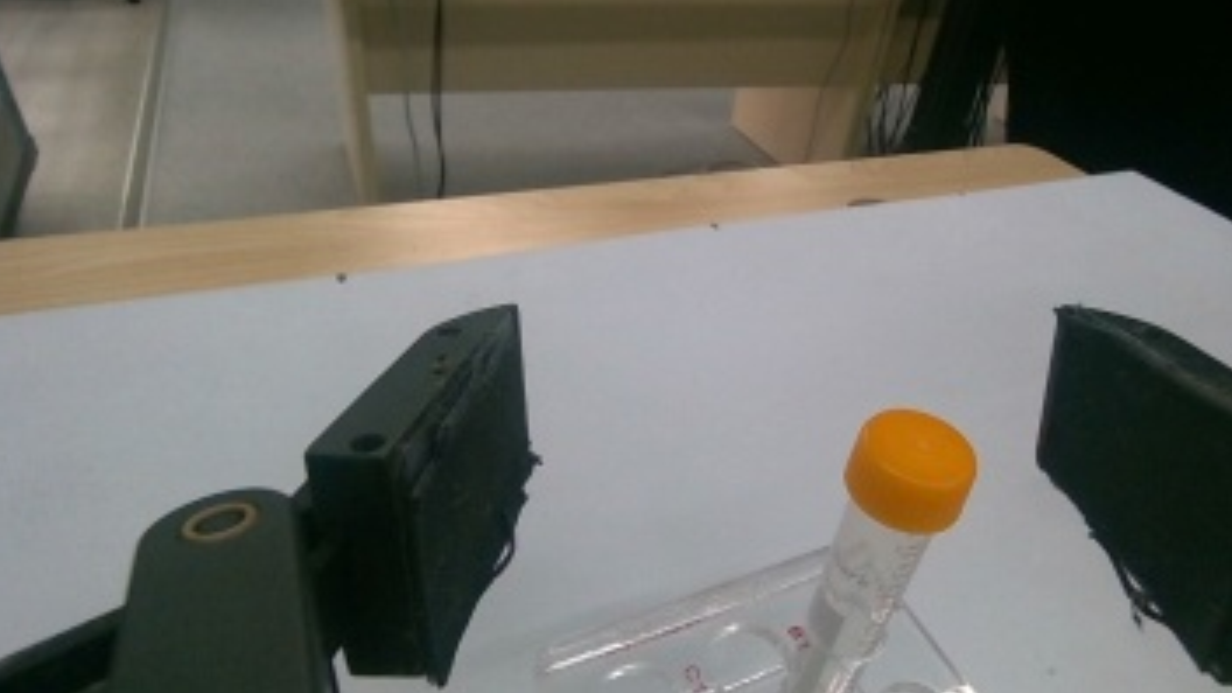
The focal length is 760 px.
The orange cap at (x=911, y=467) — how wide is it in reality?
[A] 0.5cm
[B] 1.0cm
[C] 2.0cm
[C]
